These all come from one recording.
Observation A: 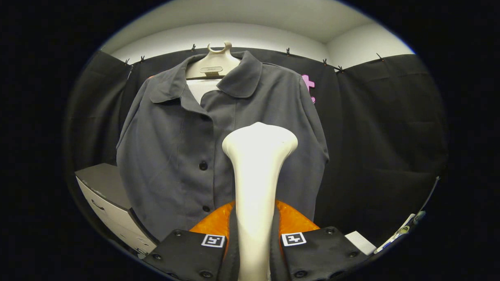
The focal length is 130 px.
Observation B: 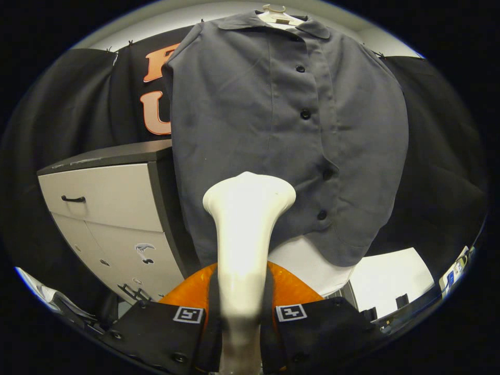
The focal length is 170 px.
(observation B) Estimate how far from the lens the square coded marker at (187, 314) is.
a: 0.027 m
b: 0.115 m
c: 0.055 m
c
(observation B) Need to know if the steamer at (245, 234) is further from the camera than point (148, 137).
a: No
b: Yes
a
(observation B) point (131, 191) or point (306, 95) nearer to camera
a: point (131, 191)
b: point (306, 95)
b
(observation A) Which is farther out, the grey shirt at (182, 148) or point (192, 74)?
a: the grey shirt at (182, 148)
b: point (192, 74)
b
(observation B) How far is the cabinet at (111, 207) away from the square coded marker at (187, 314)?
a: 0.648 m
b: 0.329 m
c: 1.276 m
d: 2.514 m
b
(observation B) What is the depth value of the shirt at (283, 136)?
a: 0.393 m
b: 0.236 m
b
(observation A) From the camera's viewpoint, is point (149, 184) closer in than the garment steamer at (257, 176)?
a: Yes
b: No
b
